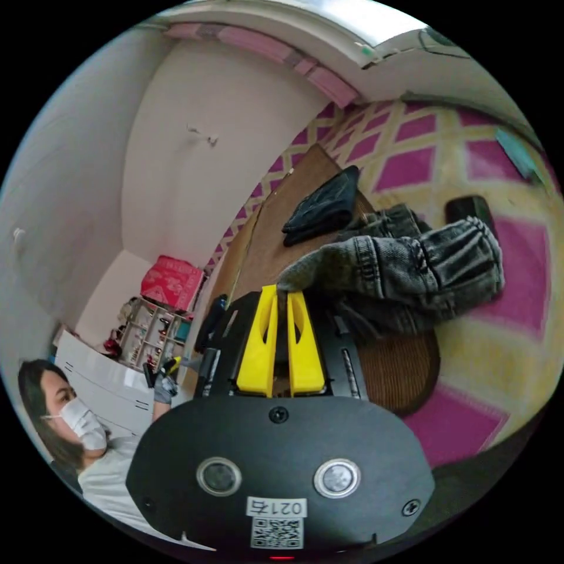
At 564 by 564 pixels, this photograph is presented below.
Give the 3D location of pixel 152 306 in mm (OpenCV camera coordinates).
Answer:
(-2969, 455, 3060)

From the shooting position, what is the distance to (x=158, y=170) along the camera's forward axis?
1.78 metres

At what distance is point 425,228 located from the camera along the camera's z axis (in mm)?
272

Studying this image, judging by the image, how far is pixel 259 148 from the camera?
176.1cm

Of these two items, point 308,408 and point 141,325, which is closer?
point 308,408

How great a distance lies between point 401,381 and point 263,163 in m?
2.59

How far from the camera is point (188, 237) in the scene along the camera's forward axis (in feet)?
9.70

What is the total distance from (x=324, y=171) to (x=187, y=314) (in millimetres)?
3621

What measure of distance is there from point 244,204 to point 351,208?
7.762 ft

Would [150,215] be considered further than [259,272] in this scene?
Yes

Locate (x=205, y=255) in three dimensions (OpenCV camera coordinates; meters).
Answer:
(-1.729, -0.688, 3.389)

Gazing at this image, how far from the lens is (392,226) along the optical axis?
1.102 feet

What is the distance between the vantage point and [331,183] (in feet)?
2.20

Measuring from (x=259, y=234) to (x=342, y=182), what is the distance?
3.434 ft

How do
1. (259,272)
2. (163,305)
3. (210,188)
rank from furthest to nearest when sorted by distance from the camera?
(163,305) > (210,188) > (259,272)

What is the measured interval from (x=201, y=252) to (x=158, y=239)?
1039 mm

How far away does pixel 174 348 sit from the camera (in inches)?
121.10

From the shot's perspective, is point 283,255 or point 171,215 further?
point 171,215

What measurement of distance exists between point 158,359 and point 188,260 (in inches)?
90.43

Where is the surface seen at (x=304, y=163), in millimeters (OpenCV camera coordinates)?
(214, -1326, 1510)

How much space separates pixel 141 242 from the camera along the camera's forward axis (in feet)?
9.49

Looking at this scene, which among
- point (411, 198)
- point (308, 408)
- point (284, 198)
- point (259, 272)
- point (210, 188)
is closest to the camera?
point (308, 408)

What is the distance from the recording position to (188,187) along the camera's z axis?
2.12 meters
